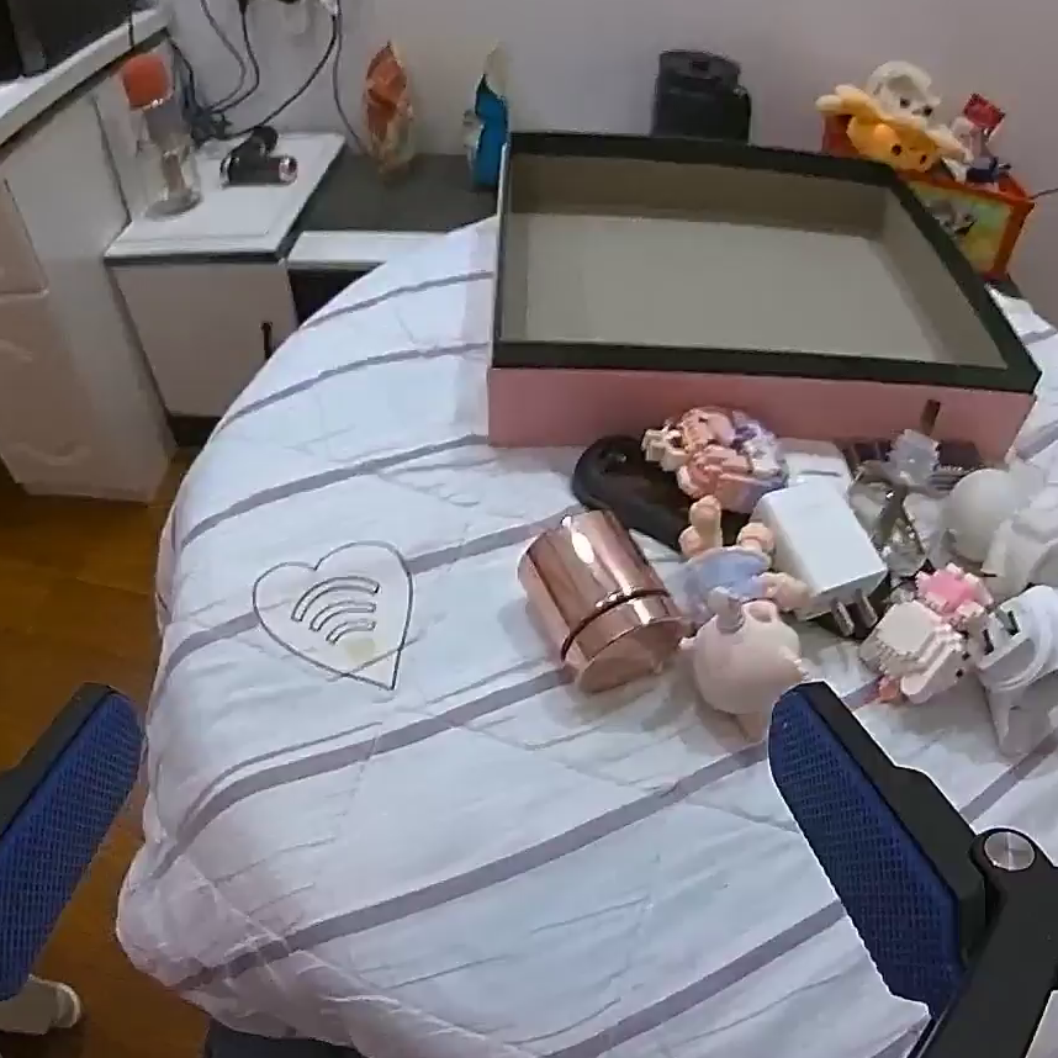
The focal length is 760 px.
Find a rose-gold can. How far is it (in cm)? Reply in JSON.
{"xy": [606, 614], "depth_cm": 25.3}
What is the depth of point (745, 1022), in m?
0.182
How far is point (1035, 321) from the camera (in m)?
0.413
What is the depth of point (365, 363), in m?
0.399
